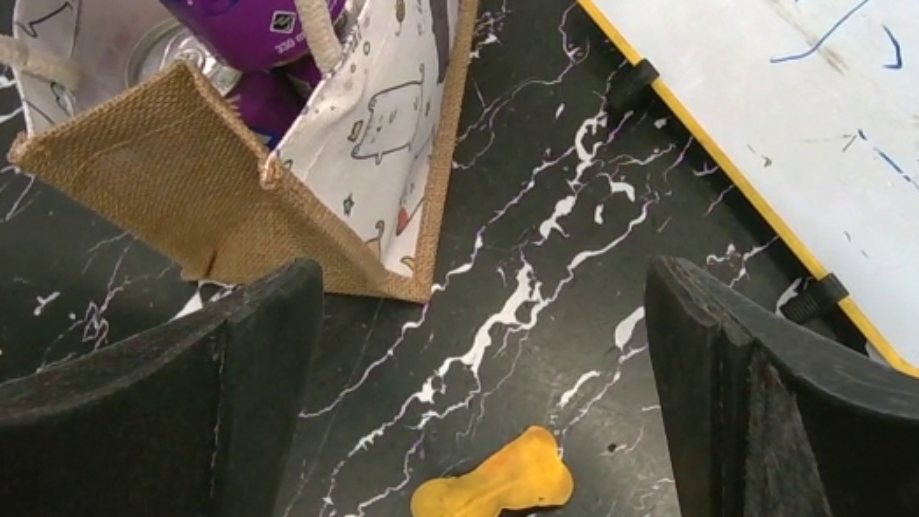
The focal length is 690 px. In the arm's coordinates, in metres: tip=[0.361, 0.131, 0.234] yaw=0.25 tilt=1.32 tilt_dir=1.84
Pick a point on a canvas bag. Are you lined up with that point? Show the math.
Canvas bag: at (156, 155)
Where the gripper would land, going straight down: (527, 409)
Offset right in the picture: about -0.146 m
Offset up in the picture: about 0.087 m
Picture right, in the arm's axes = (cos(yaw), sin(yaw)) = (cos(0.25), sin(0.25)) = (0.969, 0.247)
Picture up, in the arm's axes = (-sin(yaw), cos(yaw)) = (-0.247, 0.969)
Move = offset right * picture right + offset up * picture up = -0.146 * (0.969, 0.247) + 0.087 * (-0.247, 0.969) = (-0.163, 0.048) m
Target = tip + move = (0.361, 0.131) + (-0.163, 0.048) = (0.198, 0.179) m
Distance to move = sqrt((-0.163)^2 + 0.048^2) = 0.170 m
Lined up (within 0.02 m)? 0.170 >= 0.02, so no
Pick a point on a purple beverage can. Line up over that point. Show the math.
Purple beverage can: at (265, 102)
Where the gripper would land, going straight down: (527, 409)
Offset right in the picture: about -0.111 m
Offset up in the picture: about 0.119 m
Picture right, in the arm's axes = (cos(yaw), sin(yaw)) = (cos(0.25), sin(0.25)) = (0.969, 0.247)
Picture up, in the arm's axes = (-sin(yaw), cos(yaw)) = (-0.247, 0.969)
Move = offset right * picture right + offset up * picture up = -0.111 * (0.969, 0.247) + 0.119 * (-0.247, 0.969) = (-0.137, 0.088) m
Target = tip + move = (0.361, 0.131) + (-0.137, 0.088) = (0.224, 0.219) m
Distance to move = sqrt((-0.137)^2 + 0.088^2) = 0.163 m
Lined up to begin with (within 0.02 m)? 0.163 >= 0.02, so no
